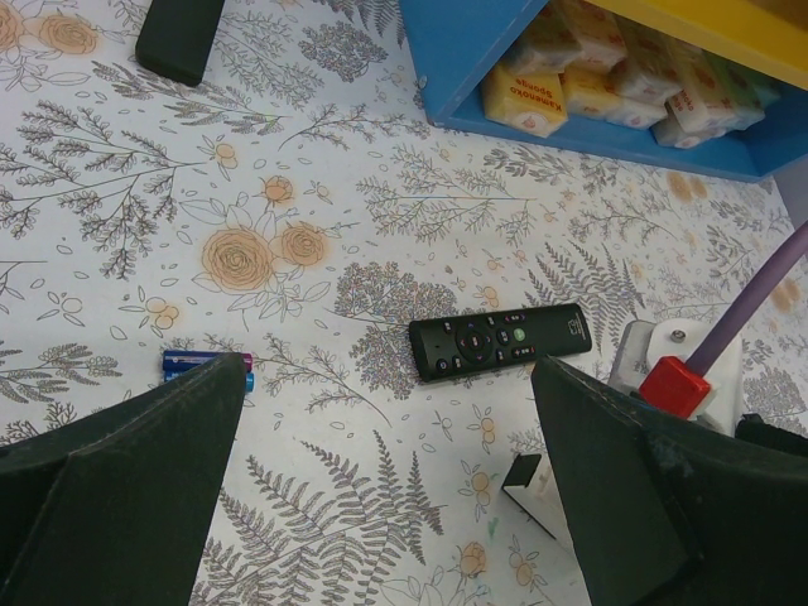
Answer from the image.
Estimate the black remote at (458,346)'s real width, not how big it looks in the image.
37 millimeters
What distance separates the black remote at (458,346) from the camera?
315 millimeters
